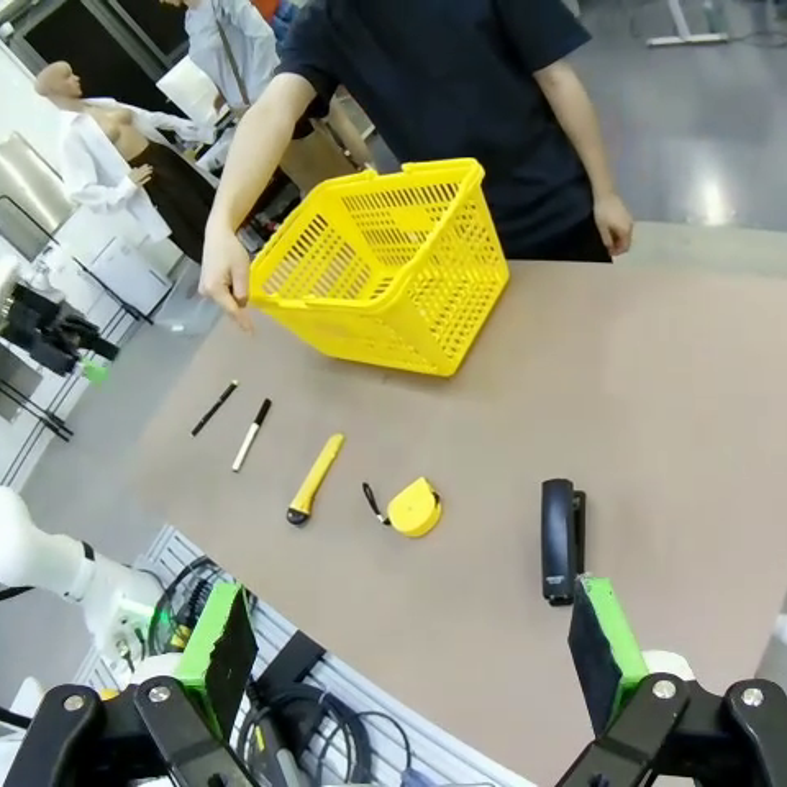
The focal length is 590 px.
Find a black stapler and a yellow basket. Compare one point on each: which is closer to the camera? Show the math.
Black stapler: pixel (561, 500), depth ~ 54.0 cm
Yellow basket: pixel (376, 238), depth ~ 95.7 cm
Comparison: 54.0 < 95.7
Answer: black stapler
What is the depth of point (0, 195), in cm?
341.1
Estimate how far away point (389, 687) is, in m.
0.578
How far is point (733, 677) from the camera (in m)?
0.407
